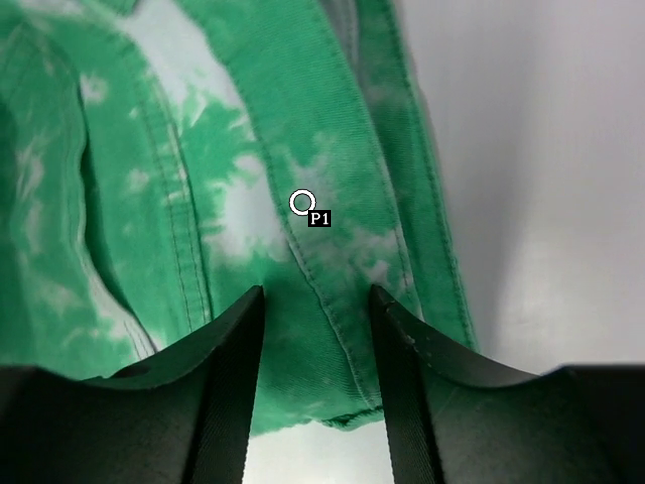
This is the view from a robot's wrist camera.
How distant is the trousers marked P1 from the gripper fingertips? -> 1.5 in.
